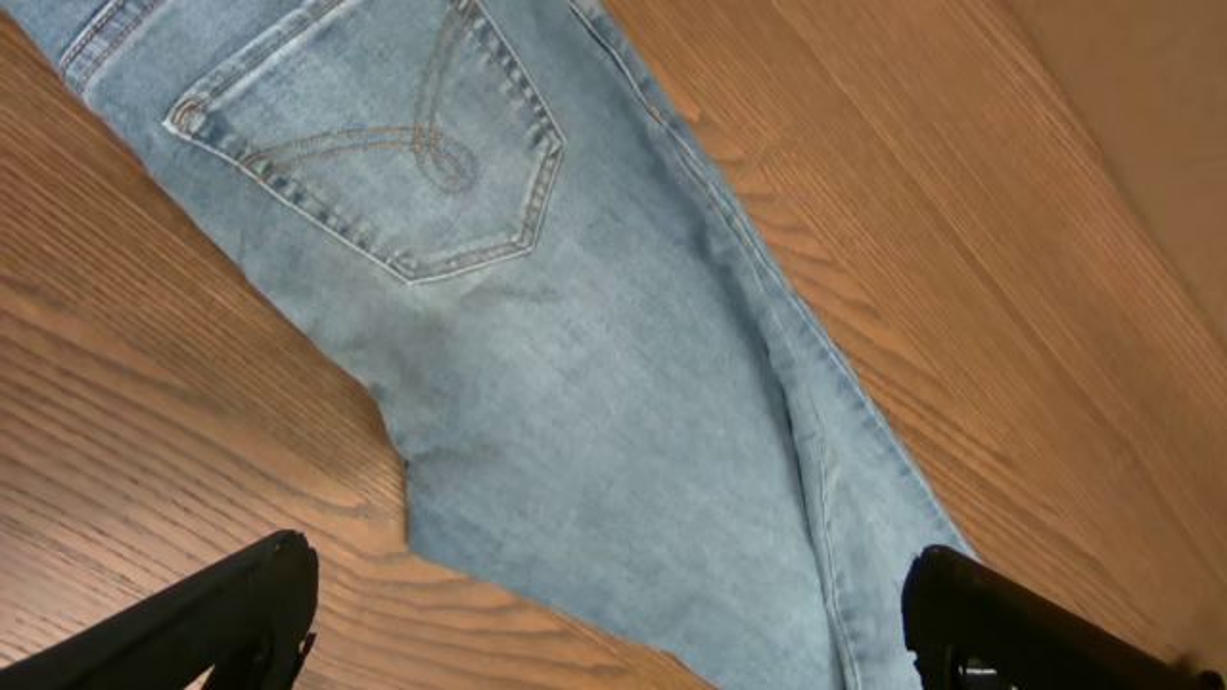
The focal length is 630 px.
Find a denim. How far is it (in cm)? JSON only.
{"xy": [432, 160], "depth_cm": 31.1}
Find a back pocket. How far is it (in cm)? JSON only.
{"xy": [376, 112], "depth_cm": 29.9}
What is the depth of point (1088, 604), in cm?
53.4
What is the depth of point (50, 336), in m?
0.257
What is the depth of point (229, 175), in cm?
27.8
